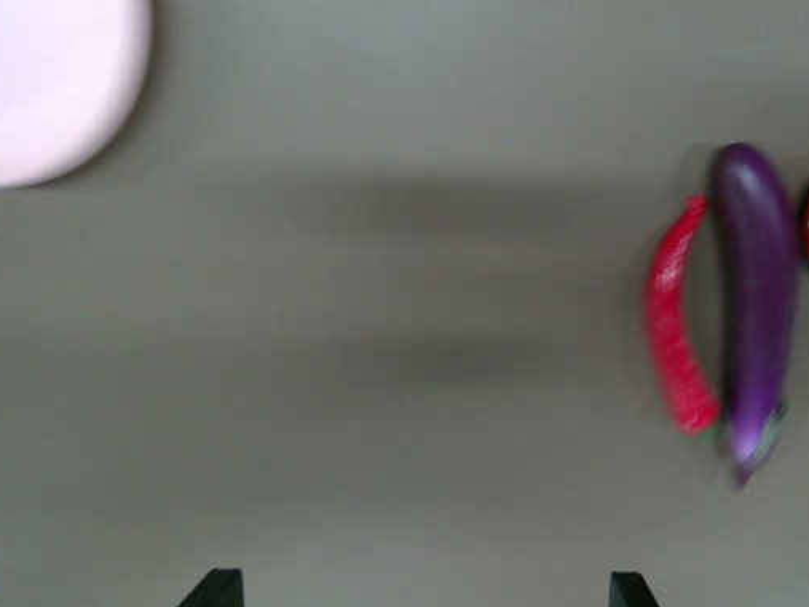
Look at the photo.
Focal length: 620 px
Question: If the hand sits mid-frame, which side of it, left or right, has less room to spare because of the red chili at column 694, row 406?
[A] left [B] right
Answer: B

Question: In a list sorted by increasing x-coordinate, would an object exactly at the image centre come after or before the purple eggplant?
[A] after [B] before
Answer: B

